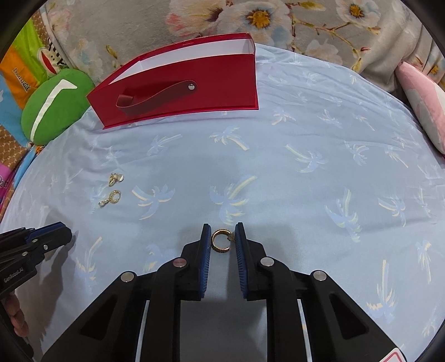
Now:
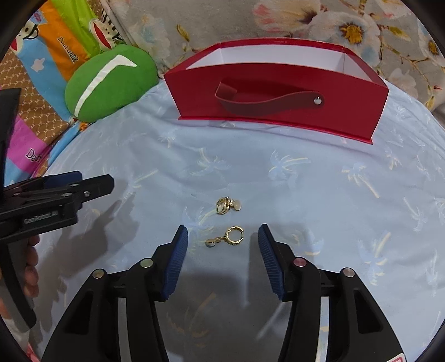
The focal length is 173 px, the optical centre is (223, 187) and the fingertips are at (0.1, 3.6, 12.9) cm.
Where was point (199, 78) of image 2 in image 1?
[108, 94]
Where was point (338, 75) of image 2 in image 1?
[204, 59]
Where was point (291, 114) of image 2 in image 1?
[177, 104]
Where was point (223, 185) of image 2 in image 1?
[116, 167]
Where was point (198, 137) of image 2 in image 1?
[110, 139]
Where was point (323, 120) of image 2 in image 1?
[203, 101]
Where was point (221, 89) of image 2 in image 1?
[120, 99]
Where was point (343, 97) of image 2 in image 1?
[213, 76]
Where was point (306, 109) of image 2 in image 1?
[185, 96]
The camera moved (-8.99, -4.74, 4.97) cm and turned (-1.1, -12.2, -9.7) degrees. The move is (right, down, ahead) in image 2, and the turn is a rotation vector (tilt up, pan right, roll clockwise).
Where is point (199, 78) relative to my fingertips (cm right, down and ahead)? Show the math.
In image 1: (108, 94)
Lens distortion: too large to triangulate
Depth by eye ≈ 20.8 cm
Right of the camera ≈ -3.4 cm
Down from the camera ≈ -15.4 cm
Offset = (right, down, depth) - fingertips = (-3.4, -15.4, 20.8) - (0.1, 3.6, 12.9) = (-3.5, -19.0, 7.9) cm
Would the fingertips close on that exact spot? no
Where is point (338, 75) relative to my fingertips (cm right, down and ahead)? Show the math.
In image 1: (204, 59)
Lens distortion: too large to triangulate
Depth by eye ≈ 13.1 cm
Right of the camera ≈ 12.9 cm
Down from the camera ≈ -12.6 cm
Offset = (right, down, depth) - fingertips = (12.9, -12.6, 13.1) - (0.1, 3.6, 12.9) = (12.8, -16.2, 0.2) cm
Would the fingertips close on that exact spot? no
